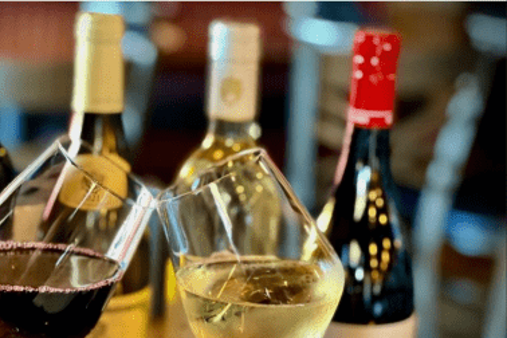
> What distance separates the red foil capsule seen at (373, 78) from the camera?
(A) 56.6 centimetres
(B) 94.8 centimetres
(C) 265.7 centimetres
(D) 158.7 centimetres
B
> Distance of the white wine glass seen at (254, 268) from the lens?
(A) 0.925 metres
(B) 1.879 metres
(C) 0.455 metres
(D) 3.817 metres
A
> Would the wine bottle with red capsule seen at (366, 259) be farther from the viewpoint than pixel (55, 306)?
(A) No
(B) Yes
B
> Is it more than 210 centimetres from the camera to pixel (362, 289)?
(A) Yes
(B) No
B
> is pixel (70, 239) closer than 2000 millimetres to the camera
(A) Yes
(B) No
A
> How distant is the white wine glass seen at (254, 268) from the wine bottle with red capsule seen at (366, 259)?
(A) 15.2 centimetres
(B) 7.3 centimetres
A
